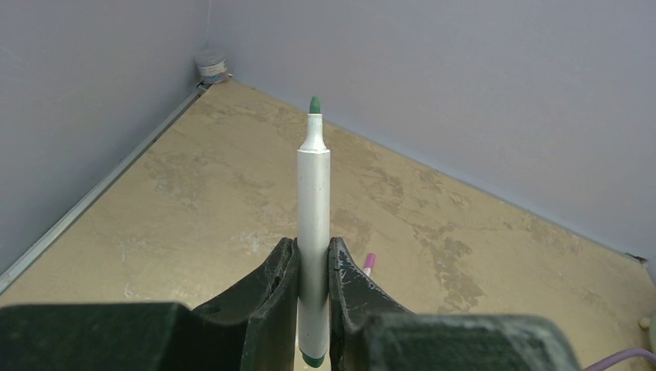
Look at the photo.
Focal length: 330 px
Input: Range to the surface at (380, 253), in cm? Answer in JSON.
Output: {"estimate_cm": 56.4}
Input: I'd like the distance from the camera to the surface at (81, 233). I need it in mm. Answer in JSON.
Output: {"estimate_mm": 420}
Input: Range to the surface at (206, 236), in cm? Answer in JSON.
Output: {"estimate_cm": 47.6}
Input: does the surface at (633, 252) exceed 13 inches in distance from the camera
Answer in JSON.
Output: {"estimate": true}
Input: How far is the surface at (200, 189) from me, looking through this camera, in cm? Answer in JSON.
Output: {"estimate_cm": 52.1}
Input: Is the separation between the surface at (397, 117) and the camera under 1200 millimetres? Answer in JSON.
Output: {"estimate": true}
